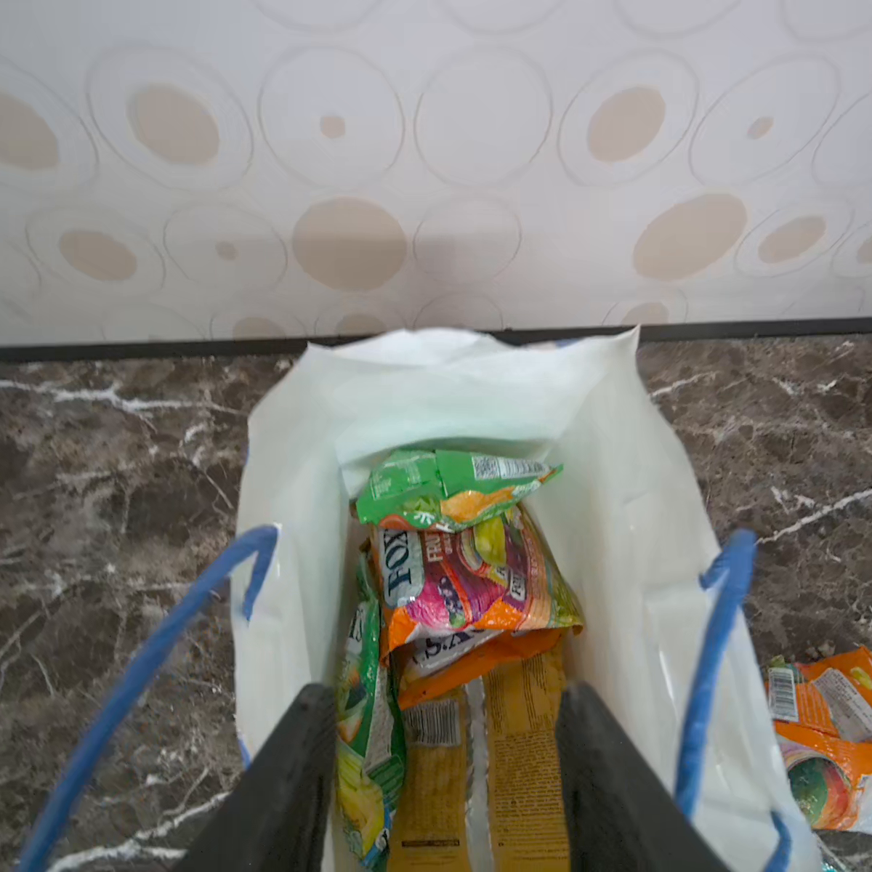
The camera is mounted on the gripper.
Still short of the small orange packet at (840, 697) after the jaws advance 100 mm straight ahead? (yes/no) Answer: yes
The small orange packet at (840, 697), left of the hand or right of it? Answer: right
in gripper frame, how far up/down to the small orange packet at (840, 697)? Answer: 259 mm down
